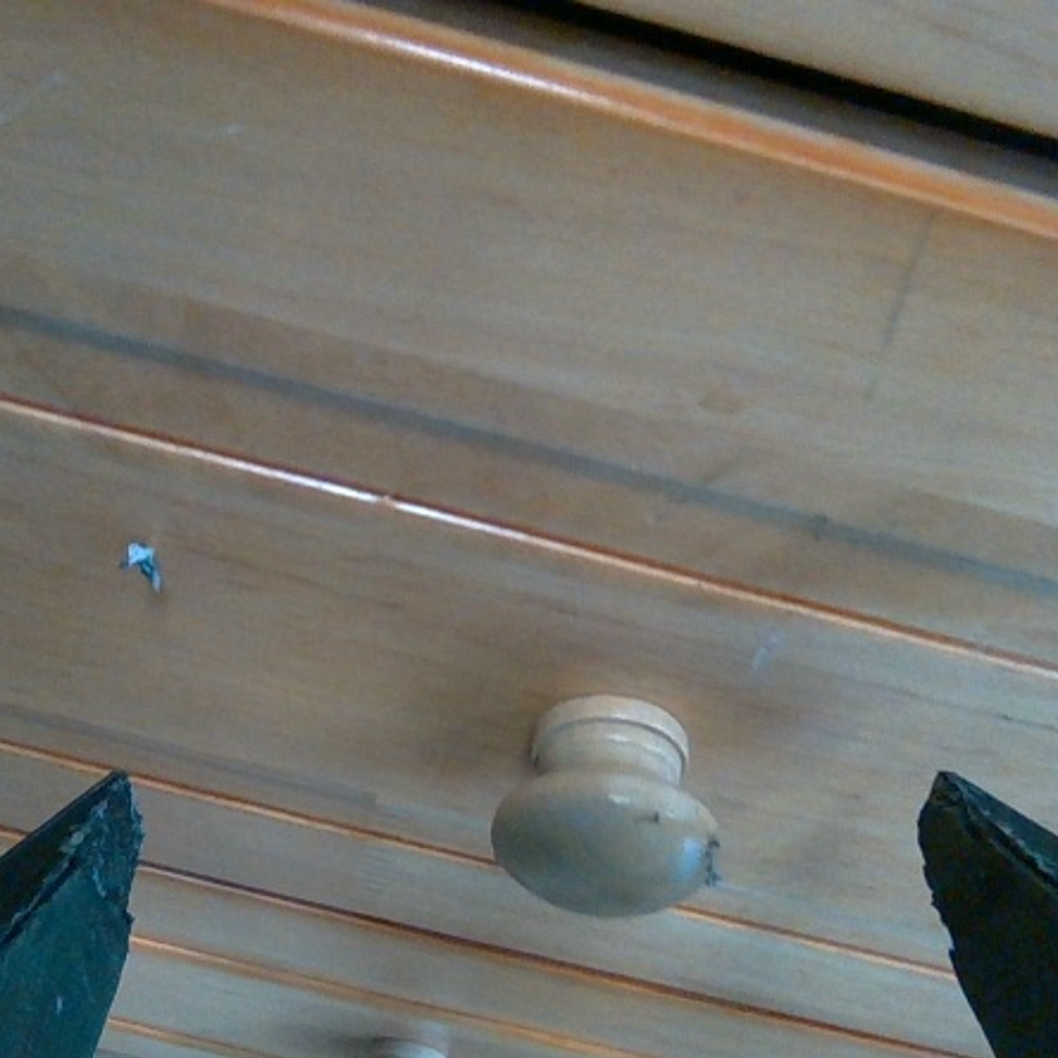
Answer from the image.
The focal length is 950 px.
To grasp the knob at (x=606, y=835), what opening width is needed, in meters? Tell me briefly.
Something like 0.022 m.

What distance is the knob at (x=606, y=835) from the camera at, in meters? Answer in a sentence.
The depth is 0.101 m.

